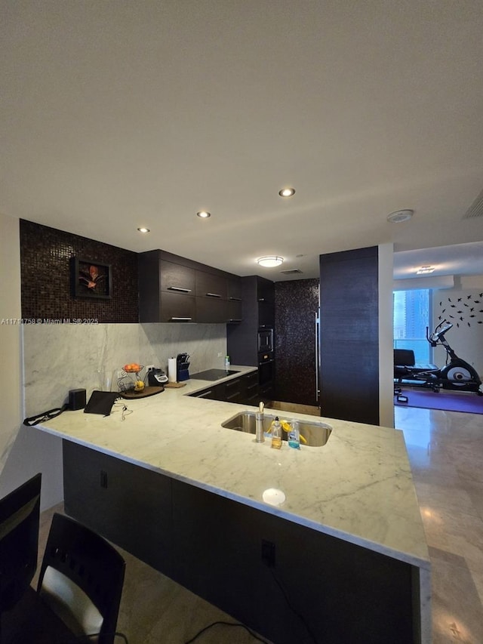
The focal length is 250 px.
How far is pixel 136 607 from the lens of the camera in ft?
4.51

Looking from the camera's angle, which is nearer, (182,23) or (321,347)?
(182,23)

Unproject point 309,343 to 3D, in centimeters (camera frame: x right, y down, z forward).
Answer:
(119, 38, 435)

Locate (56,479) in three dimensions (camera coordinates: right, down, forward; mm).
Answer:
(-1597, 1359, 2137)

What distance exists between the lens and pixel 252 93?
35.4 inches

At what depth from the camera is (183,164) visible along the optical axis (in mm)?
1298

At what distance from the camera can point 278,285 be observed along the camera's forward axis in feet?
15.3

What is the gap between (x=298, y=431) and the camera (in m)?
1.63

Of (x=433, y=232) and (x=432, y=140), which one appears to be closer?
(x=432, y=140)

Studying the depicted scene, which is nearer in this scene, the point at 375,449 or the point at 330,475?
the point at 330,475

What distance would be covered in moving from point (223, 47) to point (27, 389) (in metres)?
2.37

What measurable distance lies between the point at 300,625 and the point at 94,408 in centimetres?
183

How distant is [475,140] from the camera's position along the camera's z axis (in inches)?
44.3

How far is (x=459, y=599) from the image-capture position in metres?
1.40

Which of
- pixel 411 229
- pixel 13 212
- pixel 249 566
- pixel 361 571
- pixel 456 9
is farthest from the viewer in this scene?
pixel 411 229

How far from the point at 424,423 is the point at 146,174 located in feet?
15.9

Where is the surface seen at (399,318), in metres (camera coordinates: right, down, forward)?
(4.51, -0.11, 7.08)

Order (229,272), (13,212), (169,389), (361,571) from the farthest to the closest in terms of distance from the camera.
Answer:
(229,272)
(169,389)
(13,212)
(361,571)

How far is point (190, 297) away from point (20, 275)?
1589 millimetres

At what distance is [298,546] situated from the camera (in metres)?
1.12

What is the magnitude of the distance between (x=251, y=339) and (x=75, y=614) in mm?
3412

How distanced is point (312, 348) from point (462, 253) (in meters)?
2.69

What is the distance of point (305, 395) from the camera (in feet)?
14.3
